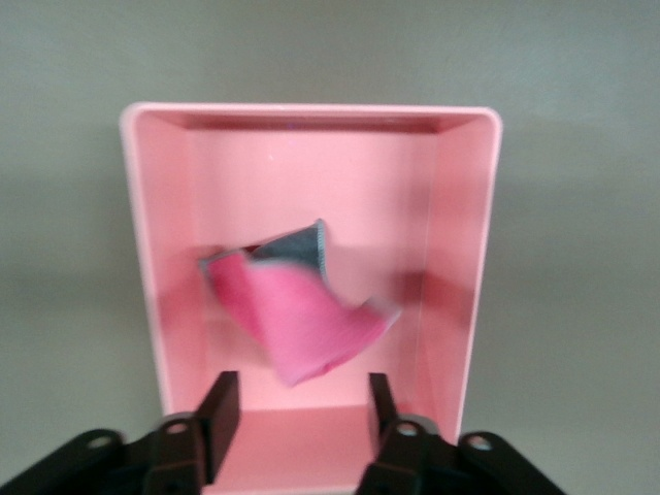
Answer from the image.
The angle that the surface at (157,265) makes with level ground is 85°.
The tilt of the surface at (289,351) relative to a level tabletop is 13°.
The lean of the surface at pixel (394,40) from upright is 90°.
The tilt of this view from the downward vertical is 18°.
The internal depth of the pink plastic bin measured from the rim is 0.096 m.
